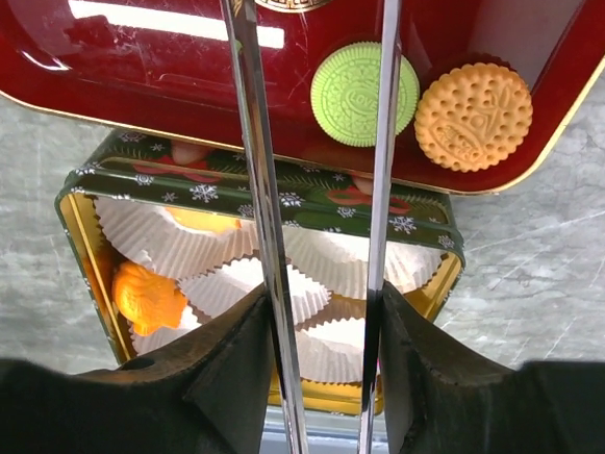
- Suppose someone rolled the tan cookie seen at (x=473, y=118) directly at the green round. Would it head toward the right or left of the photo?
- left
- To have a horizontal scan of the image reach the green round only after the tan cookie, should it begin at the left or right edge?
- right
